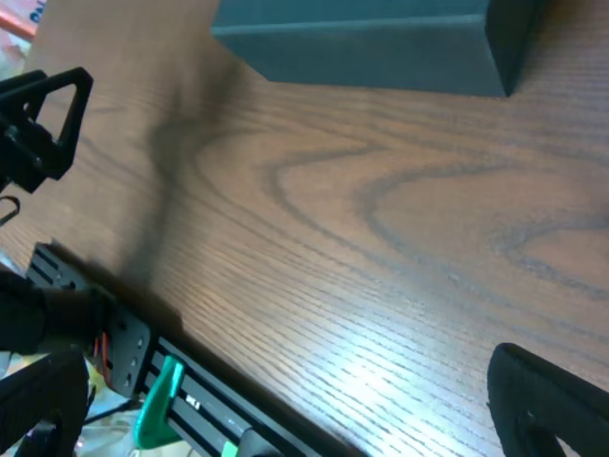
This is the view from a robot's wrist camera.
What's the distance to the spot at pixel x=279, y=156 from the camera position? Reply in plain English.
That's 14.0 in.
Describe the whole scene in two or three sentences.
A brown surface with a wood-grain pattern fills most of the view, with a dark, box-like object at the top. Black mechanical parts, including a long slotted bar with a green piece on it, run along the lower left. Dark gripper fingers show at the bottom corners, and some colourful items are partly visible at the left edge.
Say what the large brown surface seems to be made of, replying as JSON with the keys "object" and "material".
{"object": "large brown surface", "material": "wood or wood-effect laminate"}
Tell which is farther away: the spot at pixel x=440, y=27 or the spot at pixel x=161, y=55. Reply in plain English.
My answer is the spot at pixel x=161, y=55.
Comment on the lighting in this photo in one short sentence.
A bright reflection shines off the surface near the bottom, while soft shadows fall on the left.
checking depth order, the point at x=121, y=343 or the spot at pixel x=376, y=414 nearer the camera? Reply in plain English.
The spot at pixel x=376, y=414, it seems.
